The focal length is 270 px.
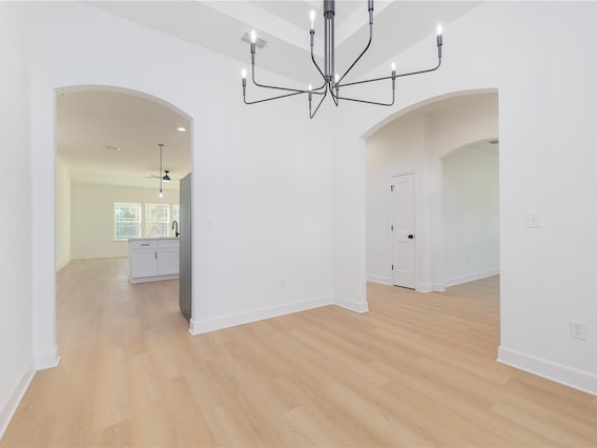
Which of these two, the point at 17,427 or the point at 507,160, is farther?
the point at 507,160

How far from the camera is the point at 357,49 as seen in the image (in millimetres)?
3101

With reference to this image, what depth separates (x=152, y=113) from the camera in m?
4.53

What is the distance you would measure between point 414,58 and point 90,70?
3.19m

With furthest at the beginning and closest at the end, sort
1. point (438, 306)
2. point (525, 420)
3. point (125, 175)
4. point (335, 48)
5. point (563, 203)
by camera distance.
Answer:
point (125, 175)
point (438, 306)
point (335, 48)
point (563, 203)
point (525, 420)

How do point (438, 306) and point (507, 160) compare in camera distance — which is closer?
point (507, 160)

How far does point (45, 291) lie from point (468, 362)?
11.6 ft

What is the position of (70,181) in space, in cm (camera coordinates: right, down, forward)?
(-814, -153, 1011)

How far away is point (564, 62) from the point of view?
6.30 ft

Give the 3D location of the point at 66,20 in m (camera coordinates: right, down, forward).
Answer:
(-2.02, -1.78, 2.46)

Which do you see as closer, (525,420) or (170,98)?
(525,420)

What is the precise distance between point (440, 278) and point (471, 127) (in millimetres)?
2588

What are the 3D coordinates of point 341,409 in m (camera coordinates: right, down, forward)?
(0.27, 1.15, 1.69)

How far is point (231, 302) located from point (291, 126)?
7.89ft

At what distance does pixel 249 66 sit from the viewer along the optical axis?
11.0 feet

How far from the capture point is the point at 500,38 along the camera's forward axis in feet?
7.37

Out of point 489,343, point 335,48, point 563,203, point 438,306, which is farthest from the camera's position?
point 438,306

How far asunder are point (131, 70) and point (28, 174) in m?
1.29

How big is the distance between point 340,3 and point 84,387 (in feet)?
12.9

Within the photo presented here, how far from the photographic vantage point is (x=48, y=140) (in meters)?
2.36

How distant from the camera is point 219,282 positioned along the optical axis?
3.13 m

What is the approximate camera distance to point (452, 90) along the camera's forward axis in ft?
8.37

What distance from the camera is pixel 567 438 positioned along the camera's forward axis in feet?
4.62
